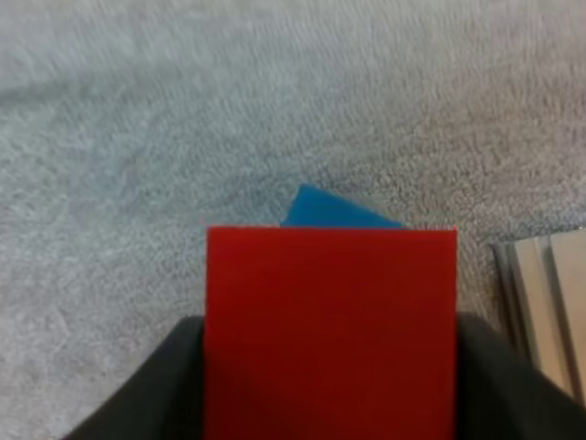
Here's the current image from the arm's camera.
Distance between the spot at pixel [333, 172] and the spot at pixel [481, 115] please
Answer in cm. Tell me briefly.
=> About 6.0 cm, straight-line.
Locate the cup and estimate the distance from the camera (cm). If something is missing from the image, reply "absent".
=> absent
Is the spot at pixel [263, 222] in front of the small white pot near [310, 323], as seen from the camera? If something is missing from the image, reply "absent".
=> absent
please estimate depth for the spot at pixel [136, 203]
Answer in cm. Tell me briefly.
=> Approximately 23.9 cm.
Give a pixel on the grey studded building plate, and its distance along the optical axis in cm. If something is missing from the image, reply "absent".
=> absent
